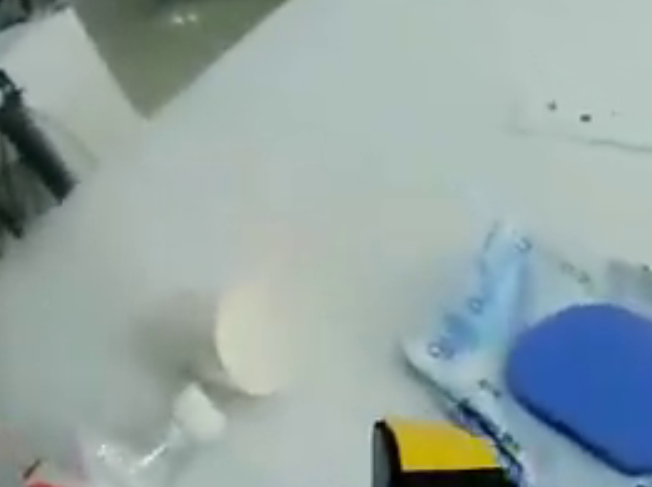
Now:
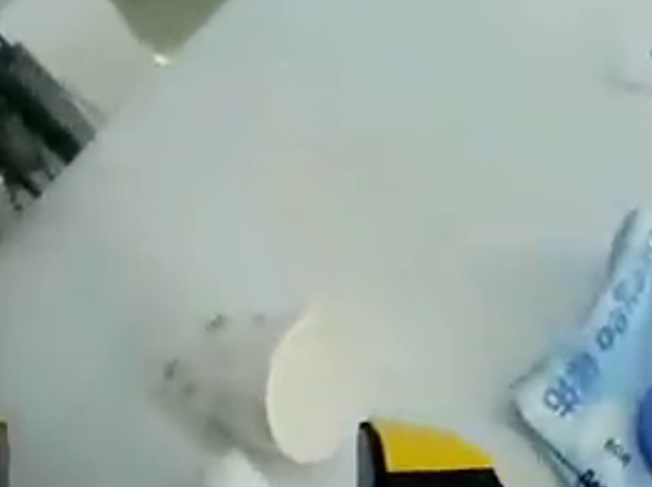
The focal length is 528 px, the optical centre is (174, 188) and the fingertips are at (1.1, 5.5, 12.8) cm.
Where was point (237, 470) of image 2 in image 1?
[196, 397]
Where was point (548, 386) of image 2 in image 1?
[431, 340]
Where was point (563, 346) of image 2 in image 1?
[443, 312]
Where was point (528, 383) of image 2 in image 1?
[416, 339]
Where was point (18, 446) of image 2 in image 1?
[15, 410]
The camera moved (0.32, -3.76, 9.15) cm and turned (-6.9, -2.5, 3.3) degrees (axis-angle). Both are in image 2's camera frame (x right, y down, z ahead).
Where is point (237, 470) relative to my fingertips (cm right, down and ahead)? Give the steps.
In image 1: (196, 397)
Lens distortion: too large to triangulate
Depth by eye ≈ 18.9 cm
Right of the camera ≈ 2.5 cm
Down from the camera ≈ 11.4 cm
Offset = (right, down, depth) − fingertips = (2.5, 11.4, 18.9) − (1.1, 5.5, 12.8) = (1.4, 5.9, 6.1) cm
Between the fingers? no
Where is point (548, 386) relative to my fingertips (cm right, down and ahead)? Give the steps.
In image 1: (431, 340)
Lens distortion: too large to triangulate
Depth by eye ≈ 15.7 cm
Right of the camera ≈ 14.6 cm
Down from the camera ≈ 7.7 cm
Offset = (right, down, depth) − fingertips = (14.6, 7.7, 15.7) − (1.1, 5.5, 12.8) = (13.5, 2.2, 2.9) cm
Between the fingers? no
